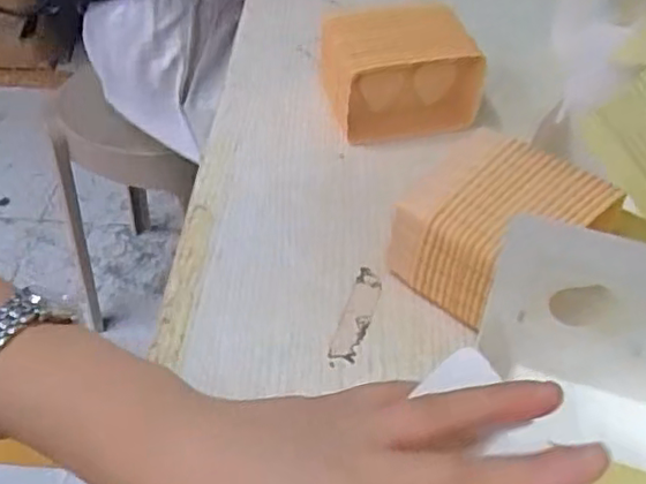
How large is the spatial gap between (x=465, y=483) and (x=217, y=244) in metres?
0.253

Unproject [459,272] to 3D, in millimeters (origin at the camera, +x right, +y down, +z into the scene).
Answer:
(74, 17, 385)

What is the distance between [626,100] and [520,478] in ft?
0.768

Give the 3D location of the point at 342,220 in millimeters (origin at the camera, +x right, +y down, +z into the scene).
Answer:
(13, -14, 475)

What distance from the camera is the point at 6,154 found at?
5.455 ft

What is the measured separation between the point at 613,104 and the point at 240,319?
0.240 metres

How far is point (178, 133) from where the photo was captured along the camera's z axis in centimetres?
89.5

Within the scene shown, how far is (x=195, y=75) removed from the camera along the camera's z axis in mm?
857

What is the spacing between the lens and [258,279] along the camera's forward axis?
439 millimetres

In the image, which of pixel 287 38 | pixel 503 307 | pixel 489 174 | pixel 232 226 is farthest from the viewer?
pixel 287 38

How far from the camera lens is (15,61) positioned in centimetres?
185.7

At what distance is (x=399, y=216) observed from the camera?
39.7 centimetres

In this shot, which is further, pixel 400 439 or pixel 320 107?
pixel 320 107

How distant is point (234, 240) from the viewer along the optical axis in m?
0.462

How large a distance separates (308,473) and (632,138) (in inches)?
10.52

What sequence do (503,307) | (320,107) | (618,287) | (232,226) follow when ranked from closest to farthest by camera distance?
(618,287)
(503,307)
(232,226)
(320,107)

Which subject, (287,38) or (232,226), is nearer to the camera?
(232,226)

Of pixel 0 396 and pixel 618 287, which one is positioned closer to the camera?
pixel 0 396

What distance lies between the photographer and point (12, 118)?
1713 millimetres

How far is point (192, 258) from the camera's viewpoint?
17.49 inches

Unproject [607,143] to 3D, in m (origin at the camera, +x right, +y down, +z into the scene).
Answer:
(0.159, -0.055, 0.399)

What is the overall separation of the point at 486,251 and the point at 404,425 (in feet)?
0.426
